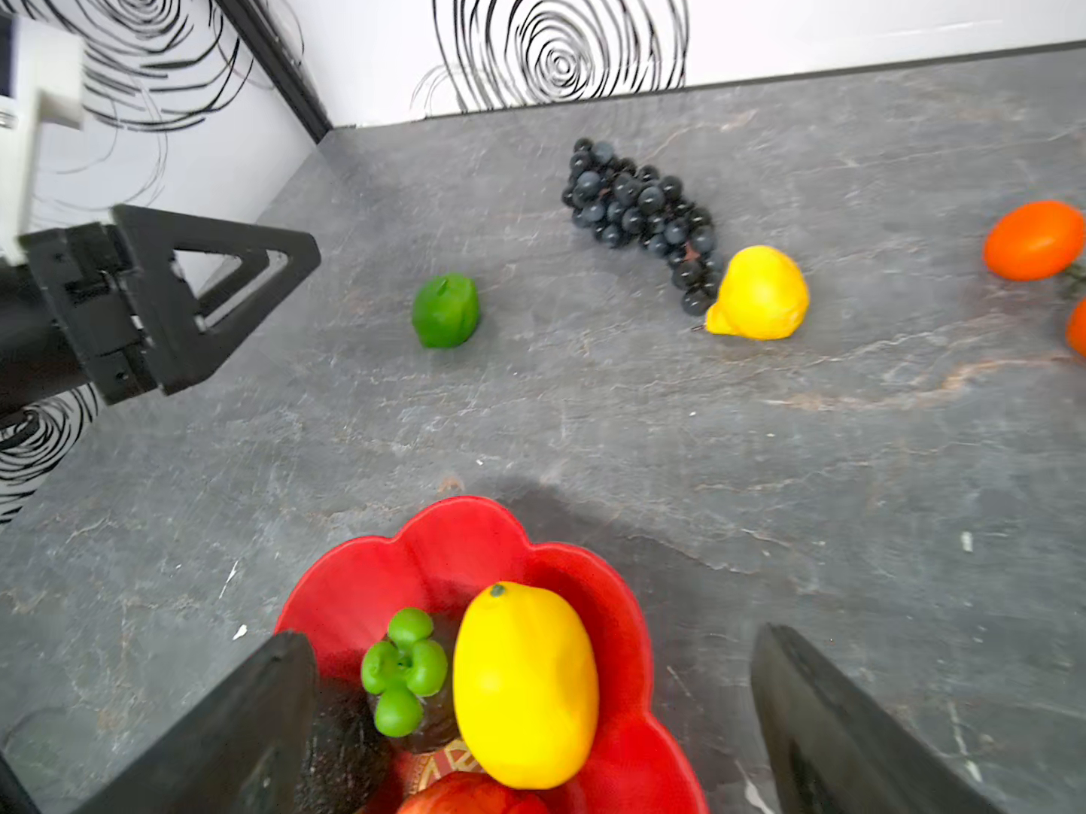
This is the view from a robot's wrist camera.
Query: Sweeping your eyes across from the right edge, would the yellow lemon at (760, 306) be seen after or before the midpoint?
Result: Before.
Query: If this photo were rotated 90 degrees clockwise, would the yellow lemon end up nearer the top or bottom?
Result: Bottom.
